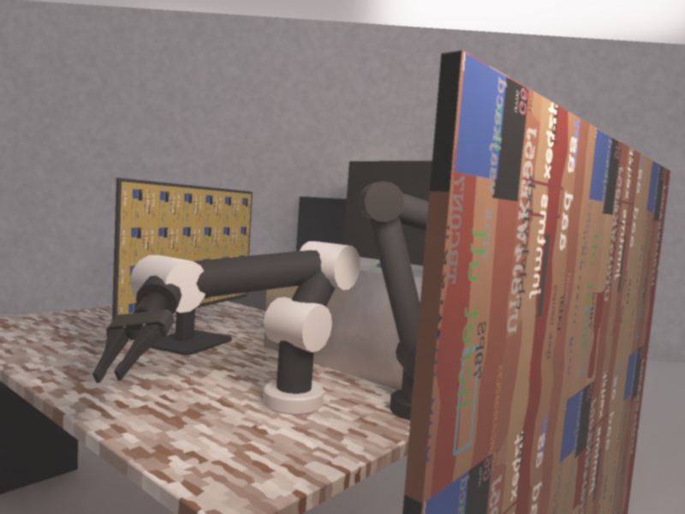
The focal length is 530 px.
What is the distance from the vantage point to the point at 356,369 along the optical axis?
133.5cm

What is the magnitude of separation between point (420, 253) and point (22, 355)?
5.771ft

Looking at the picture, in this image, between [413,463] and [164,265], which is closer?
[413,463]

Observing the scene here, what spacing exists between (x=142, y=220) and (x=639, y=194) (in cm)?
110.7

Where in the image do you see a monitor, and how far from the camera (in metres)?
[177,235], 1.446 metres

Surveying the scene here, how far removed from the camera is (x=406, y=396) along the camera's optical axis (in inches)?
43.46

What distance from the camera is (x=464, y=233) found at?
474mm

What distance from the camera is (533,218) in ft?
1.957

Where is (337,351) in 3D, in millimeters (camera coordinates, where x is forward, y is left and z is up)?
(1373, 12, -246)

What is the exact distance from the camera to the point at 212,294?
103.7cm

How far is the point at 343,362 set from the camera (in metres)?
1.361

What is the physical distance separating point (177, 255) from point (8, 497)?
1.121m

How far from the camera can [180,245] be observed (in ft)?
4.790

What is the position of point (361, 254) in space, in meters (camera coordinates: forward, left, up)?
(2.834, -0.104, 0.016)

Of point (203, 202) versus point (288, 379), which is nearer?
point (288, 379)

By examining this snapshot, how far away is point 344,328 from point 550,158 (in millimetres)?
833

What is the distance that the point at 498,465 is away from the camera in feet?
1.966

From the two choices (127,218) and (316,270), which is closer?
(316,270)
